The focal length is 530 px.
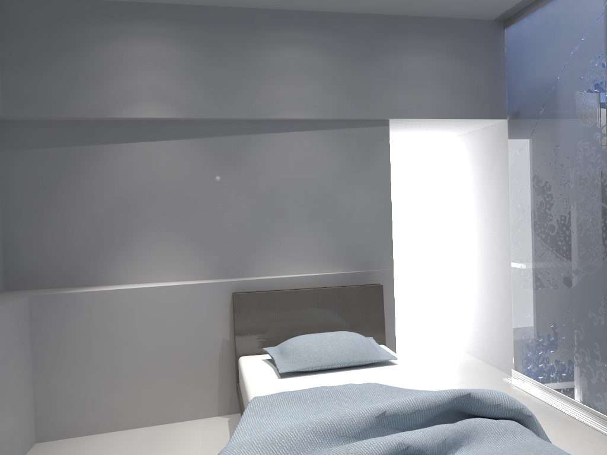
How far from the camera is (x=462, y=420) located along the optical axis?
6.65 feet

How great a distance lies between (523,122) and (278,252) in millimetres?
1999

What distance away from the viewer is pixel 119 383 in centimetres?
332

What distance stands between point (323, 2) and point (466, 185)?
2.10 metres

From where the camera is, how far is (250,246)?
3.68 m

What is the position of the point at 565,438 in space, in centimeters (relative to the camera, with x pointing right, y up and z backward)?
(149, -120, -299)

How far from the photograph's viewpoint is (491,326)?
4384 millimetres

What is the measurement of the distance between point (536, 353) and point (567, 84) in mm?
1865

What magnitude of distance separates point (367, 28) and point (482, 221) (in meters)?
1.87

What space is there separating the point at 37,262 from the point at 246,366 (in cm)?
154

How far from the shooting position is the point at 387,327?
387 cm

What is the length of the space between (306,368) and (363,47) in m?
2.27

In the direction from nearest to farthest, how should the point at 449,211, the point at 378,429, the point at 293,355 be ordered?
the point at 378,429
the point at 293,355
the point at 449,211

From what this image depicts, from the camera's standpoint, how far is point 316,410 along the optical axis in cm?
232

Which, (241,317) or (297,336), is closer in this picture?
(297,336)

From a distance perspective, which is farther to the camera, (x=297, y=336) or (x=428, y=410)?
(x=297, y=336)

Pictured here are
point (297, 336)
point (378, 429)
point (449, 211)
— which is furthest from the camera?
point (449, 211)

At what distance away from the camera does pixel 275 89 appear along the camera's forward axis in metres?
3.63

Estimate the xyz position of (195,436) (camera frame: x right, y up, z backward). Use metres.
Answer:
(-0.66, -1.27, -3.20)

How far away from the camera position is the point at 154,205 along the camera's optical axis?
3552 millimetres

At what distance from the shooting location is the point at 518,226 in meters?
3.92

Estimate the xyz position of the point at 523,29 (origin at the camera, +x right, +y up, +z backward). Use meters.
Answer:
(1.57, 1.42, -3.77)

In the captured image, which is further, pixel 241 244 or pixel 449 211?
pixel 449 211
